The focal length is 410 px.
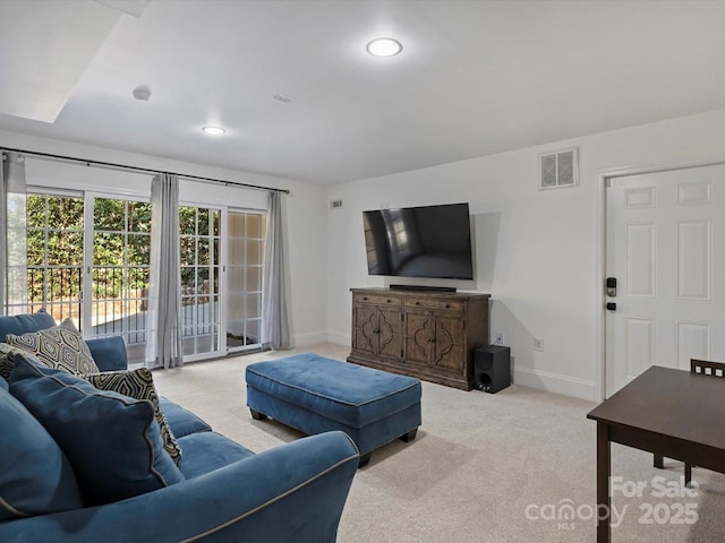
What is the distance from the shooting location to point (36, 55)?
1991 millimetres

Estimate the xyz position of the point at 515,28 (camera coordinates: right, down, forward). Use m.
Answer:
(0.77, -1.22, 2.06)

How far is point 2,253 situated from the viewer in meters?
3.57

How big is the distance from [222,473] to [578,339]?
3637 mm

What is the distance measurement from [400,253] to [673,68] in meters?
3.03

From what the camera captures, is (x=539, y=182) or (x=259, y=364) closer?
(x=259, y=364)

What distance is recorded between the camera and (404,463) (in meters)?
2.50

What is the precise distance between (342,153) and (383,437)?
2980 millimetres

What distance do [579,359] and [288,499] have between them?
3.52m

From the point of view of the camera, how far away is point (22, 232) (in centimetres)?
367

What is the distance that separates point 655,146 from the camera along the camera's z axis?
3387 mm

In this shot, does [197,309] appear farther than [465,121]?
Yes

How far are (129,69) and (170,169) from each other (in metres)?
2.35

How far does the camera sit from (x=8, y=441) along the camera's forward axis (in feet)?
2.78

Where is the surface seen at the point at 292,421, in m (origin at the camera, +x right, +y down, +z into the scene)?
(-0.47, 1.02, 2.78)

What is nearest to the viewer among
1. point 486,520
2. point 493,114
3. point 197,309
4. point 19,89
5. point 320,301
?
point 486,520

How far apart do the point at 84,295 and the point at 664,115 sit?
5.47 metres

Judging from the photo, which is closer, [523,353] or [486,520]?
[486,520]

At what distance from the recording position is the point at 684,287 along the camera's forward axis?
3.31 metres

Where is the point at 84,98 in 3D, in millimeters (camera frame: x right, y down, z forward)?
(-1999, -1242, 2949)

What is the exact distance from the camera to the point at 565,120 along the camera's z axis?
3.34 meters

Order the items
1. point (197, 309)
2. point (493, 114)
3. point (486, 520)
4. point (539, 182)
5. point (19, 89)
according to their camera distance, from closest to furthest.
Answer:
point (486, 520)
point (19, 89)
point (493, 114)
point (539, 182)
point (197, 309)

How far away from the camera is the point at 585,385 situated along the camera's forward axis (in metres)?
3.77
